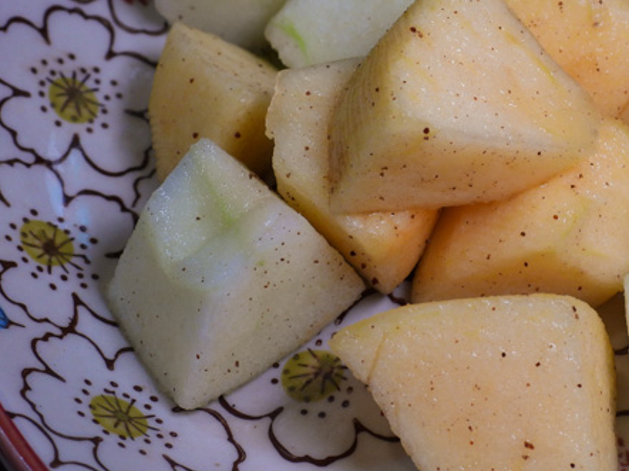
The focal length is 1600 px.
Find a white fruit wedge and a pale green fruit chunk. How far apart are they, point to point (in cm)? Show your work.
White fruit wedge: pixel (498, 397), depth ≈ 22.4 cm
Pale green fruit chunk: pixel (221, 278), depth ≈ 23.0 cm
Gap across the image ≈ 4.3 cm
Depth gap = 23.0 - 22.4 = 0.6 cm
Total distance = sqrt(gap across the image^2 + depth gap^2) = sqrt(4.3^2 + 0.6^2) = 4.3 cm
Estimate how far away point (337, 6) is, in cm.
26.2
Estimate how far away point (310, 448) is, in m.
0.24
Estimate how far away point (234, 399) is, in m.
0.24
